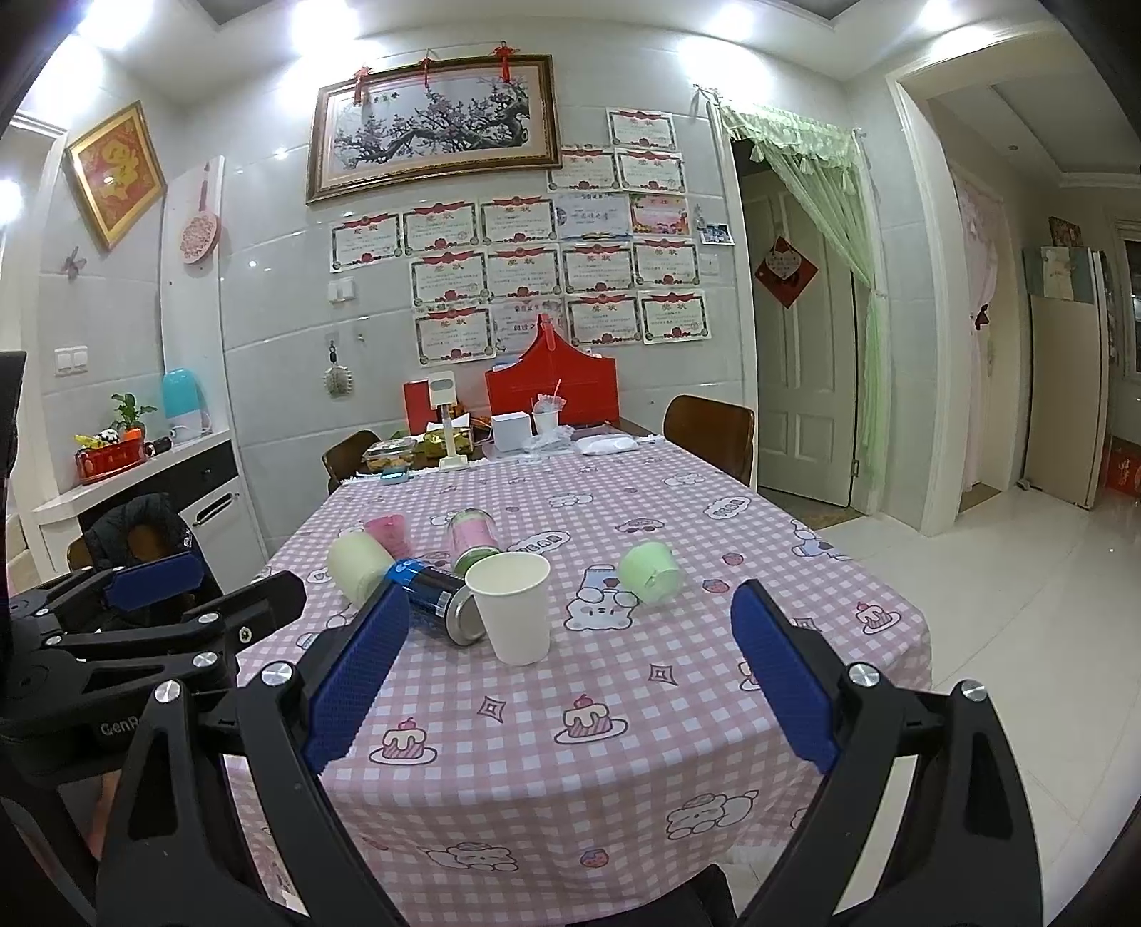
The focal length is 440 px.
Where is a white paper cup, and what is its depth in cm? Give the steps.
Location: (508, 587)
Opposite edges: (479, 608), (548, 608)
Apparent size = 548 − 479 = 69 px
True size ≈ 5.7 cm
Depth = focal length × true size ÷ apparent size = 440 × 5.7 ÷ 69 = 36.3 cm
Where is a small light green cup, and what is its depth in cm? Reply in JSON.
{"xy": [647, 571], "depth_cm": 41.9}
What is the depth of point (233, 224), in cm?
117.2
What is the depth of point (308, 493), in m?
1.505
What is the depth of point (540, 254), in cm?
144.9
